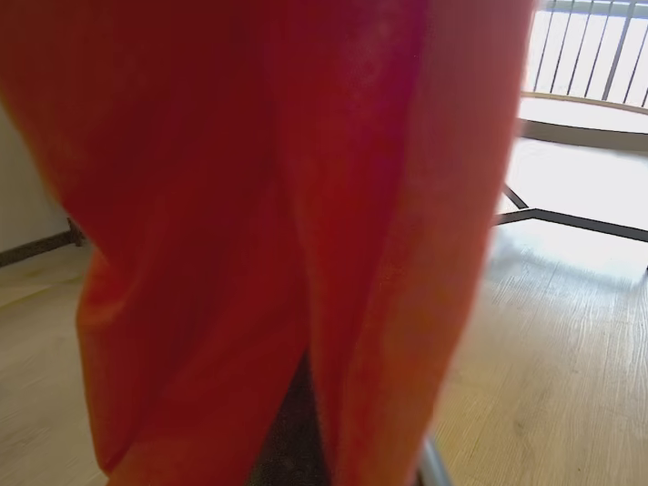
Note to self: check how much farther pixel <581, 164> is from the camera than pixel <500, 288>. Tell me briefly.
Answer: About 1.14 m further away.
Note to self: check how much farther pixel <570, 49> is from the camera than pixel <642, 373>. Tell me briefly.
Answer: About 1.90 m further away.
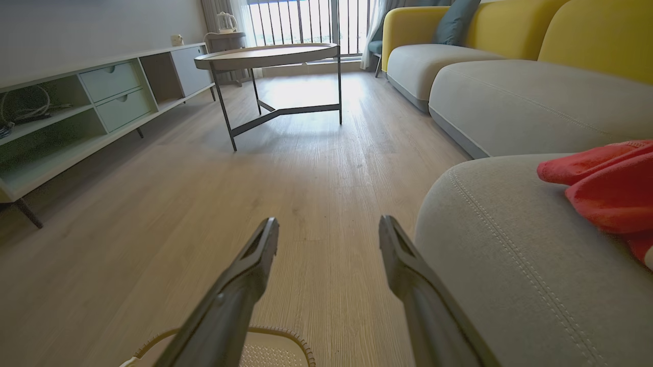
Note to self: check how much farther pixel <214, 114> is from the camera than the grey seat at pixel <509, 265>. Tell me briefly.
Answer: About 1.72 m further away.
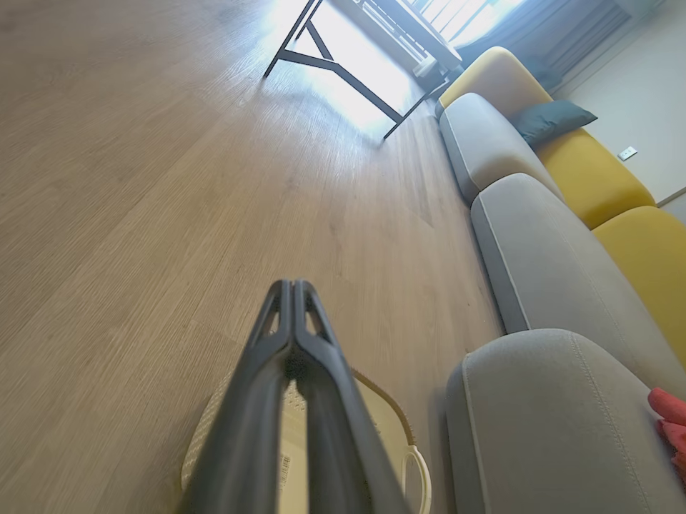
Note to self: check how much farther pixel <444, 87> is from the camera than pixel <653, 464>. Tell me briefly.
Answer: About 2.31 m further away.
